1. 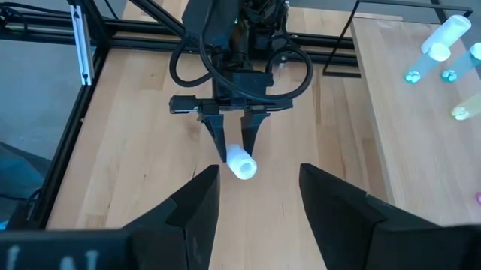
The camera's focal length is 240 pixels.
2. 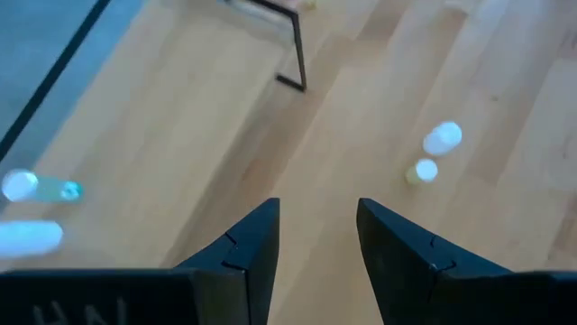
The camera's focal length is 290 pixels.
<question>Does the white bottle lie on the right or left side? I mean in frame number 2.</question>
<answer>right</answer>
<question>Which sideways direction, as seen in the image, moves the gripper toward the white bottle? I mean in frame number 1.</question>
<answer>right</answer>
